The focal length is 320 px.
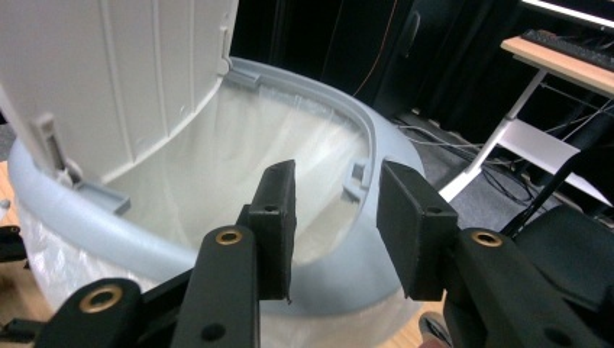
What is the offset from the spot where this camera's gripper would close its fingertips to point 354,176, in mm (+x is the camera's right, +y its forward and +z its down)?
(18, 67, -5)

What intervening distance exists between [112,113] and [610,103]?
192.6 cm

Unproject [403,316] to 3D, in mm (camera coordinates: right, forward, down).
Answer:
(44, 141, 65)

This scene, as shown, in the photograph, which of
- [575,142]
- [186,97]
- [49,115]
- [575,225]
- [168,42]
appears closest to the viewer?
[49,115]

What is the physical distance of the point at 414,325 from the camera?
0.383 metres

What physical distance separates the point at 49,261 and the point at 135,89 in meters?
0.089

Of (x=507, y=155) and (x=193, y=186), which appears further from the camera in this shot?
(x=507, y=155)

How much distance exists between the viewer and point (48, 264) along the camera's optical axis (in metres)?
0.132

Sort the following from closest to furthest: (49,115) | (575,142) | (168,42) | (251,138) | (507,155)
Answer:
(49,115) < (168,42) < (251,138) < (575,142) < (507,155)

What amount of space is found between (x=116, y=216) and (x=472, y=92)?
6.908 ft

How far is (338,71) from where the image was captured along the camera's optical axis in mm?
1518

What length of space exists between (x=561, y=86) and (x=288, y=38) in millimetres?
1280

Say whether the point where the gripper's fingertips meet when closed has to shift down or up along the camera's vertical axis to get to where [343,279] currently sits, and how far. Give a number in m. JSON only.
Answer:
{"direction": "down", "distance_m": 0.035}

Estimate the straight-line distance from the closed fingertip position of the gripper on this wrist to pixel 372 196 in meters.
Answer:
0.053

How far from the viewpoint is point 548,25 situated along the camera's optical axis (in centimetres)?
139.4

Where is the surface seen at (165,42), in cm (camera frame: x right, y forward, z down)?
(-7.8, 17.3, -7.2)

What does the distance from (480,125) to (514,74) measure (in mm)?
337

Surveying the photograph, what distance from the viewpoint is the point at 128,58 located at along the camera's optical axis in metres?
0.150

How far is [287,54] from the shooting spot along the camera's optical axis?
1581 mm

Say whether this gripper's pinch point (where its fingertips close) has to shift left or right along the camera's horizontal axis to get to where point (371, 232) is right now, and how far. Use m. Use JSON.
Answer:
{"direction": "right", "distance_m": 0.021}

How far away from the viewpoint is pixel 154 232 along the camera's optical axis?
0.905ft

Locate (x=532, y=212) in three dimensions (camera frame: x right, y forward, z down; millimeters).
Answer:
(590, 817, 102)

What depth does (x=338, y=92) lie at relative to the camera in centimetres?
24.5

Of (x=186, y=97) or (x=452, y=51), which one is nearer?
(x=186, y=97)

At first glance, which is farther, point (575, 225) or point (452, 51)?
point (452, 51)

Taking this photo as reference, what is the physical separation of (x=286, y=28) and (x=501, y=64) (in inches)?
46.86

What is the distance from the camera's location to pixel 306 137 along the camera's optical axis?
0.910 ft
